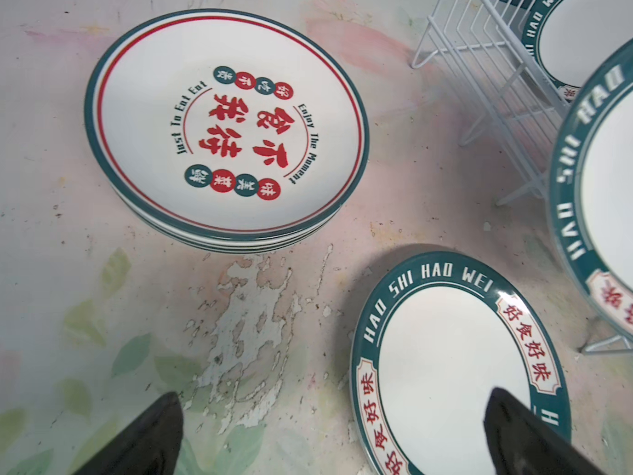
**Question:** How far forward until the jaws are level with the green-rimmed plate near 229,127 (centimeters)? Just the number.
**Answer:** 19

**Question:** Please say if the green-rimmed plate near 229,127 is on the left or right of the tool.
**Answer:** left

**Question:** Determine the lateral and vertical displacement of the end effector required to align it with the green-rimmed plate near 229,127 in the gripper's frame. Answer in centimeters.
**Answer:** left: 8 and up: 4

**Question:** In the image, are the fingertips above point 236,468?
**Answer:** yes

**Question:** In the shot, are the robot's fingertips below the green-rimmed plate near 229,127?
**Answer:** yes

